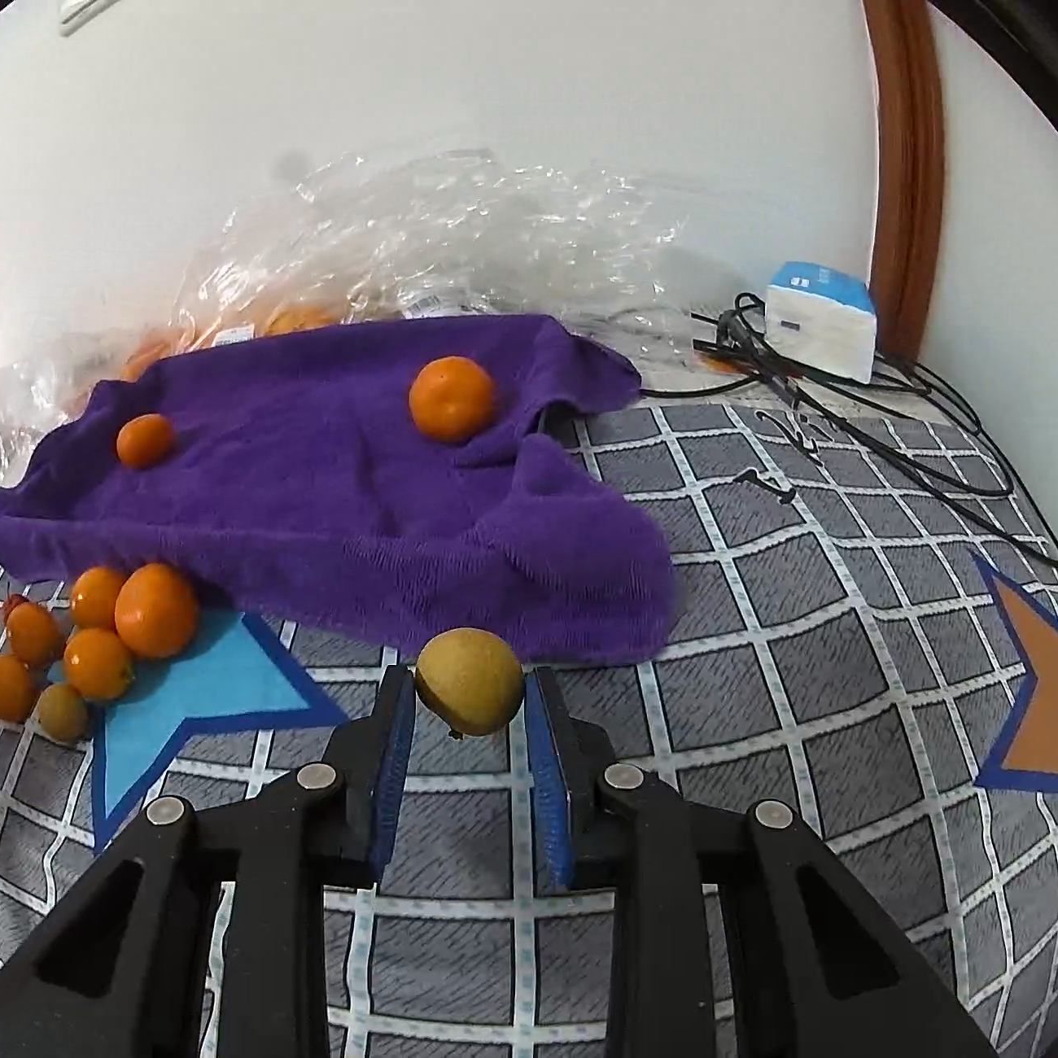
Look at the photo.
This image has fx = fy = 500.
Panning which way, left or right, would bring the purple towel @ (338, 497) through the centre of the view before it exits?
A: left B: right
A: left
The purple towel @ (338, 497) would end up on which side, right or left, if the picture were turned through 180°?
A: right B: left
A: right
